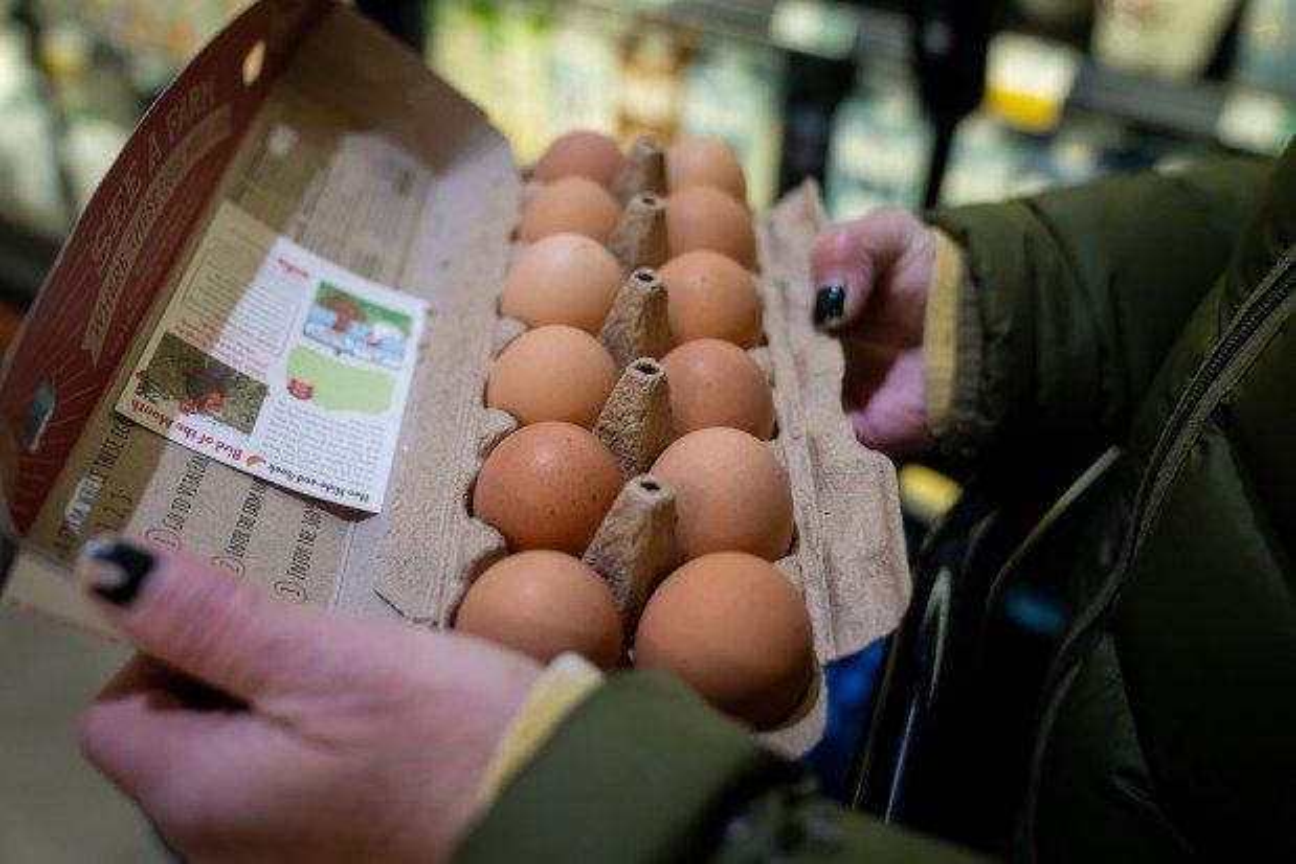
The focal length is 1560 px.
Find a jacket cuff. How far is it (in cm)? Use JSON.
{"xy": [943, 333], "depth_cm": 51.8}
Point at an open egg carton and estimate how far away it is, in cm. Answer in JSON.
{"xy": [643, 427], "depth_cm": 43.7}
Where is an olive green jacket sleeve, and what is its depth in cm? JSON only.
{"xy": [1081, 302], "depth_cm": 51.5}
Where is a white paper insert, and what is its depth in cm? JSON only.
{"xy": [281, 365], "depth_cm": 45.3}
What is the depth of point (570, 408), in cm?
45.4
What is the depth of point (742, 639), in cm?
38.9
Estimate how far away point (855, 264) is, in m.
0.526
